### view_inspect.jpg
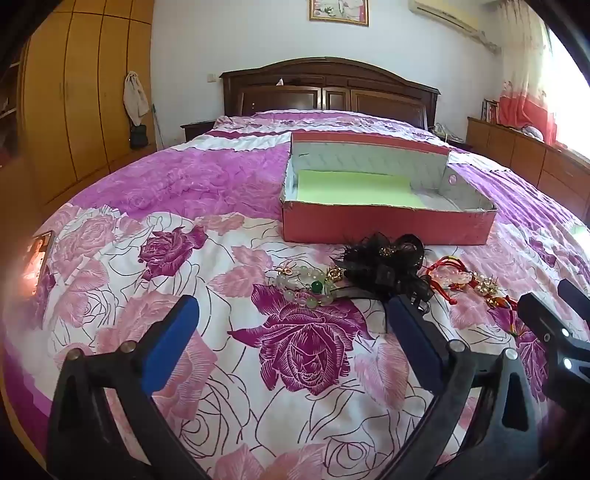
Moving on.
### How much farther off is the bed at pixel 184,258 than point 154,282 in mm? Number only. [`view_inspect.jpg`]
26

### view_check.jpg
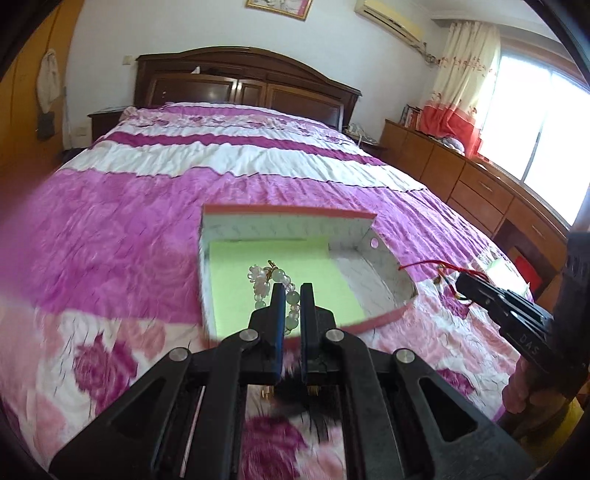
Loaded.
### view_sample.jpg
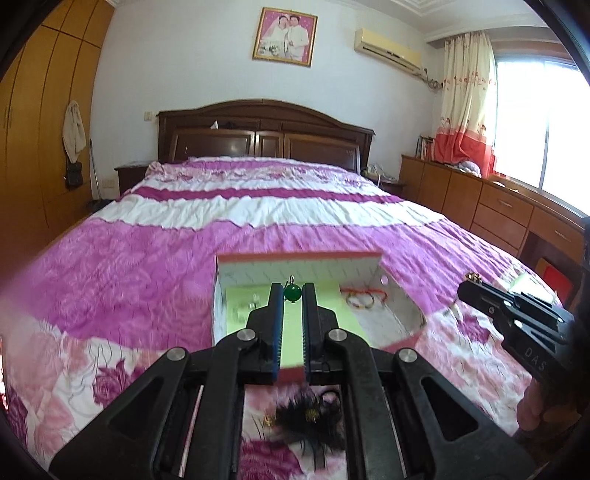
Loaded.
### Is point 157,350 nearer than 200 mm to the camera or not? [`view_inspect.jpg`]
Yes

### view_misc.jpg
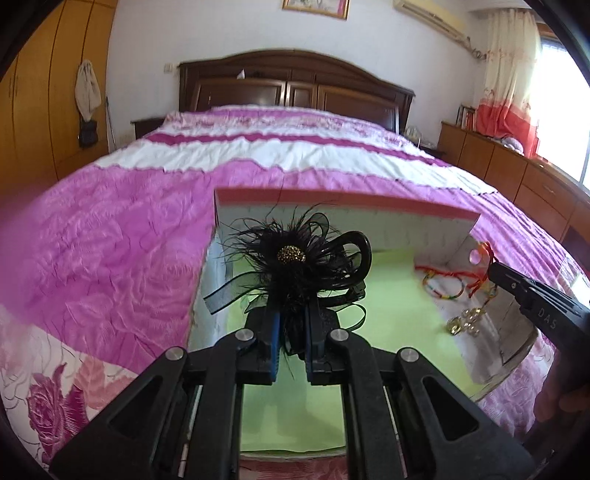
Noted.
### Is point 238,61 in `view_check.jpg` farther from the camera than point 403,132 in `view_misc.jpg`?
No

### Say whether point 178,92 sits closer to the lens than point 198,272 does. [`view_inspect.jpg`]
No

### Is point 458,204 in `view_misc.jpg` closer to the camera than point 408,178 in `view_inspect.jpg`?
No

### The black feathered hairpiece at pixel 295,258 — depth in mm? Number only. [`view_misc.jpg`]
116

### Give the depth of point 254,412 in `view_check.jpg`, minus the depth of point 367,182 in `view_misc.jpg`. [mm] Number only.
-287

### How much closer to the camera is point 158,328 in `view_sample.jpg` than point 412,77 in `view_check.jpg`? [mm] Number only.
1603

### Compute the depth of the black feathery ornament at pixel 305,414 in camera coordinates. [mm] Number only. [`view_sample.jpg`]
159

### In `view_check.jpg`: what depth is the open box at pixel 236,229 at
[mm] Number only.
303

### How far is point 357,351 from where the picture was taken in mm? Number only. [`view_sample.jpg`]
66

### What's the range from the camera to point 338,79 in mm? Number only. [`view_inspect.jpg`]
1633

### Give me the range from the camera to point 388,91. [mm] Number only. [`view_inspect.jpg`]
1624

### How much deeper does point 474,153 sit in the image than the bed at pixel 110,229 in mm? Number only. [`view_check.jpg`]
1251

